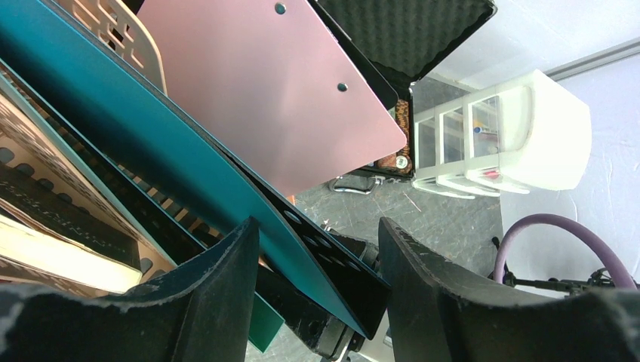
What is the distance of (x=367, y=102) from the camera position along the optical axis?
0.258 m

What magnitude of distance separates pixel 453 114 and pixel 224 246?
2.154ft

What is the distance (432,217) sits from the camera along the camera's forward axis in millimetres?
745

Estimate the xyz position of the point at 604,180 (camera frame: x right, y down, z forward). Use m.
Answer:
(0.663, -0.003, 0.767)

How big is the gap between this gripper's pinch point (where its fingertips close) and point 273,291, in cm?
8.0

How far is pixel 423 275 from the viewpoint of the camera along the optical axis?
0.268 feet

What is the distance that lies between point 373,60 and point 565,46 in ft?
1.553

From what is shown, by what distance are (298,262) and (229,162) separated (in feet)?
0.172

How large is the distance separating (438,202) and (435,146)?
0.156 meters

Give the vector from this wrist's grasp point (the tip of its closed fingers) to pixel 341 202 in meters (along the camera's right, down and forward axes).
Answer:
(0.032, 0.019, 0.455)

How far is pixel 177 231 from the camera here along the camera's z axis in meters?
0.166

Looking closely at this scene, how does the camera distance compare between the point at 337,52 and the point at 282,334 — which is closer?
the point at 337,52

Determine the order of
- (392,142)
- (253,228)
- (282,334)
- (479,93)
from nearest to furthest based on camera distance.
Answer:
(253,228)
(392,142)
(282,334)
(479,93)

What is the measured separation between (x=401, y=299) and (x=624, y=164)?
3.016ft

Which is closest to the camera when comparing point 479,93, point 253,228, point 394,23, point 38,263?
point 253,228

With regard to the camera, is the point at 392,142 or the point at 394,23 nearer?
the point at 392,142

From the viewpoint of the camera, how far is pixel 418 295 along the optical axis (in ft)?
0.279

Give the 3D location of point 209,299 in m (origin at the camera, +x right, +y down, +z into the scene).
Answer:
(-0.027, 0.027, 0.076)

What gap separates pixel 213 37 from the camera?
0.259 metres

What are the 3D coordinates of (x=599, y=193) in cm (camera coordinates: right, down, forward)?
(65.5, 2.7, 77.1)

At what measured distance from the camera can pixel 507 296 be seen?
0.061 metres

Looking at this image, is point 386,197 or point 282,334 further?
point 386,197

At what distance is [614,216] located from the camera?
2.448 feet

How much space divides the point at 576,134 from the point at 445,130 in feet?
0.783

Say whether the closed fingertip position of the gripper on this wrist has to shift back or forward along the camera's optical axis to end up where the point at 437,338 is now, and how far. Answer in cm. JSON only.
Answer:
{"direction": "back", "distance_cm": 7.8}

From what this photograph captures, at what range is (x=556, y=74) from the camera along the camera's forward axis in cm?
84.8

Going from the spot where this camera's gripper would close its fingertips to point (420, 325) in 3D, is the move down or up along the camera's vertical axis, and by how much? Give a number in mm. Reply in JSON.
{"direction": "down", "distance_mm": 18}
